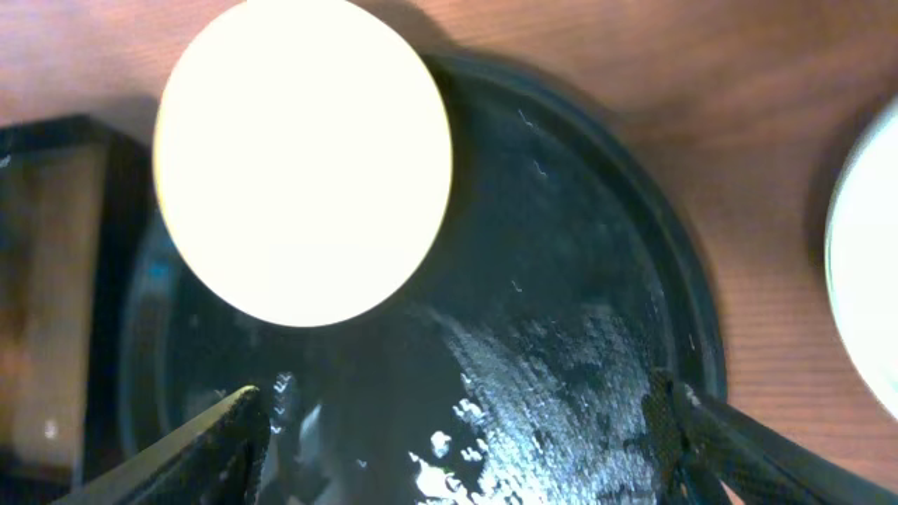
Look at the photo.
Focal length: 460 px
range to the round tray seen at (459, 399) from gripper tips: 0.161 m.
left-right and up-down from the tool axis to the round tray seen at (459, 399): Right: 0.007 m and down: 0.106 m.
